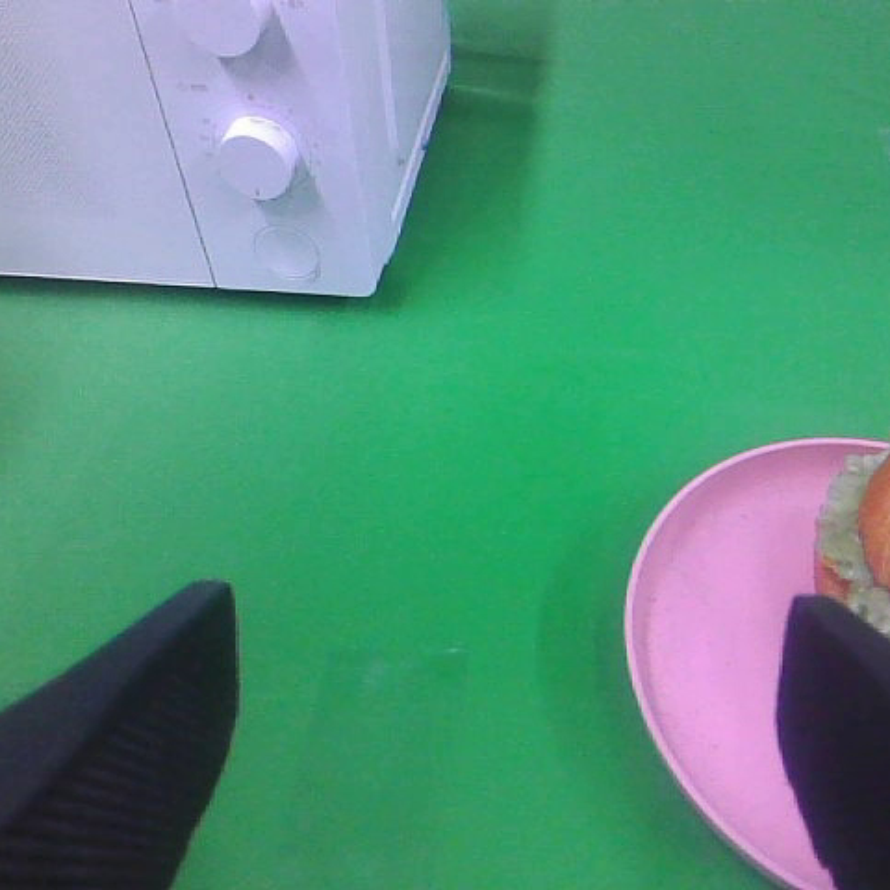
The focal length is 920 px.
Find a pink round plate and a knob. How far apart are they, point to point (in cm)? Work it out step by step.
Pink round plate: at (725, 557), depth ≈ 41.5 cm
Knob: at (227, 28), depth ≈ 39.7 cm
Gap in the image plane ≈ 31.4 cm
Depth gap = 41.5 - 39.7 = 1.8 cm
Straight-line distance = √(gap in the image plane² + depth gap²) = √(31.4² + 1.8²) = 31.5 cm
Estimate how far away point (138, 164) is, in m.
0.47
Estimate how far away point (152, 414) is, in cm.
48.2
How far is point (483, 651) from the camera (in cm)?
39.1
